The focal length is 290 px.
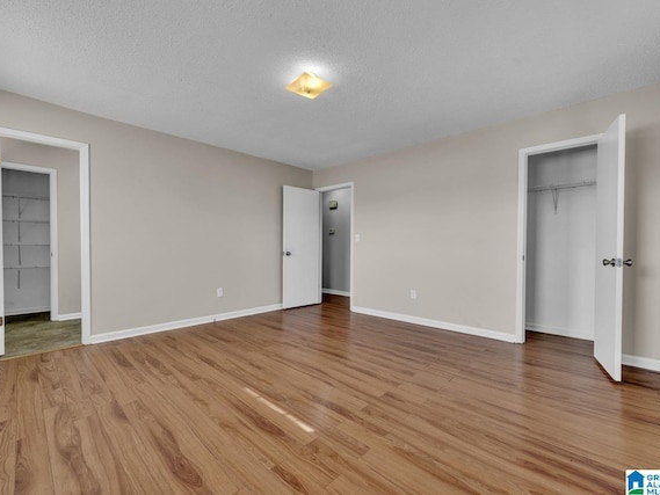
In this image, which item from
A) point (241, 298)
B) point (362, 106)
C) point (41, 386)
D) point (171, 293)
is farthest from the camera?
point (241, 298)

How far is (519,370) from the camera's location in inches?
101

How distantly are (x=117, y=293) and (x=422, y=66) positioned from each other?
380 centimetres

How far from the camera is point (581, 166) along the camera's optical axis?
136 inches

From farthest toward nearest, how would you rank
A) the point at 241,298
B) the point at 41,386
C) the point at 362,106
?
the point at 241,298
the point at 362,106
the point at 41,386

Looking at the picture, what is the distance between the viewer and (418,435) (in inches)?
65.4

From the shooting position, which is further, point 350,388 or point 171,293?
point 171,293

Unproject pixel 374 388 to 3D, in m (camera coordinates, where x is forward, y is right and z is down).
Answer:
(2.19, 0.32, 1.05)

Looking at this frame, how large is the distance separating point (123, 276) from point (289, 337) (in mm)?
2044

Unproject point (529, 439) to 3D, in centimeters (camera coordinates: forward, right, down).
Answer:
(164, 108, 105)

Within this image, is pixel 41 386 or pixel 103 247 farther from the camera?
pixel 103 247

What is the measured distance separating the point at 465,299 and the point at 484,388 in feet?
5.15

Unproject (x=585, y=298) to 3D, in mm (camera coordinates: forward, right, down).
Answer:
(3416, 2877, 575)

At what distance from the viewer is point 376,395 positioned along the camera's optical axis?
209cm

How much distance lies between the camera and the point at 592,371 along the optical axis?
2.56 meters

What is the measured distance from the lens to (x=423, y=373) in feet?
8.08

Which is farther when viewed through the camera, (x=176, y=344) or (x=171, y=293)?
(x=171, y=293)

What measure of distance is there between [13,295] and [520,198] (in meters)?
7.09

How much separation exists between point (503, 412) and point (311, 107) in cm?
298

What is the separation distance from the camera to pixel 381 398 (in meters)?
2.06

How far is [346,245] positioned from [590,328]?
13.2 feet

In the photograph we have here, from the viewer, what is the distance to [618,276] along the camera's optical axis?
232cm

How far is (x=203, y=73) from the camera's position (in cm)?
234
